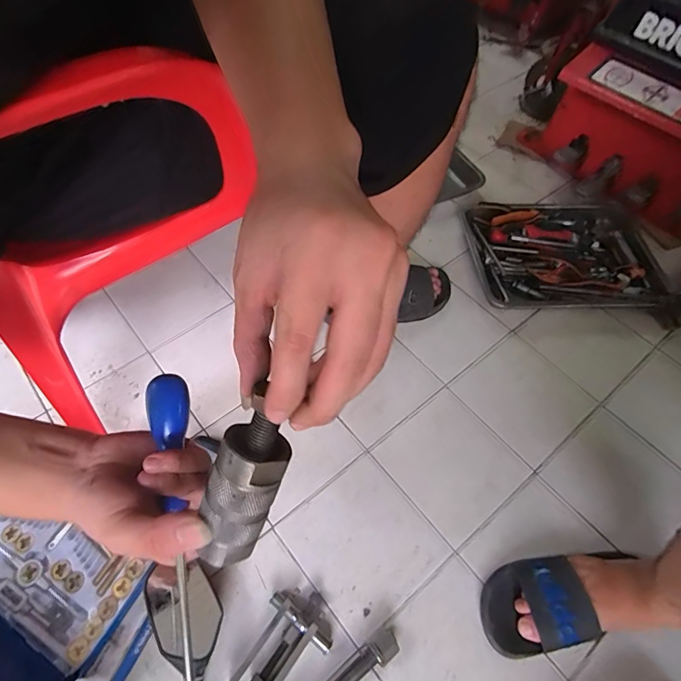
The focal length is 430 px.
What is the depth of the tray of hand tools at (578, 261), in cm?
93.9
